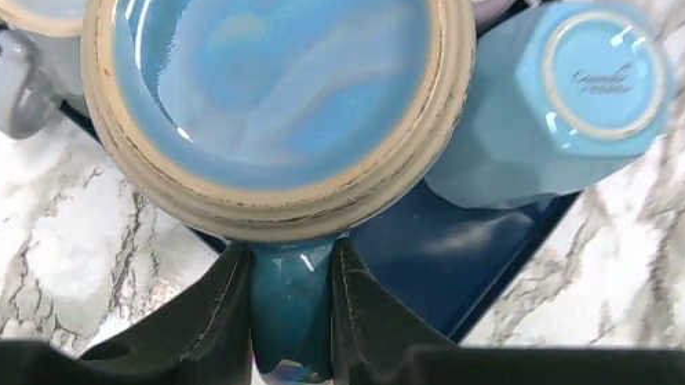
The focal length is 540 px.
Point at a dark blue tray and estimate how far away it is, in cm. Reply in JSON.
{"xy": [447, 260], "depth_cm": 29.2}
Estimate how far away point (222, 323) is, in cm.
9.1
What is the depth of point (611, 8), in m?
0.194
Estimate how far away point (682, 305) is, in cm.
31.1
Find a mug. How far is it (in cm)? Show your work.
Pixel: (279, 39)
Edges: (87, 12), (419, 177)
Span in the image = sqrt((419 - 87)^2 + (177 - 12)^2) = 371 px
Physical span: about 7.6 cm
Depth = focal length * physical span / span in the image = 540 * 7.6 / 371 = 11.1 cm
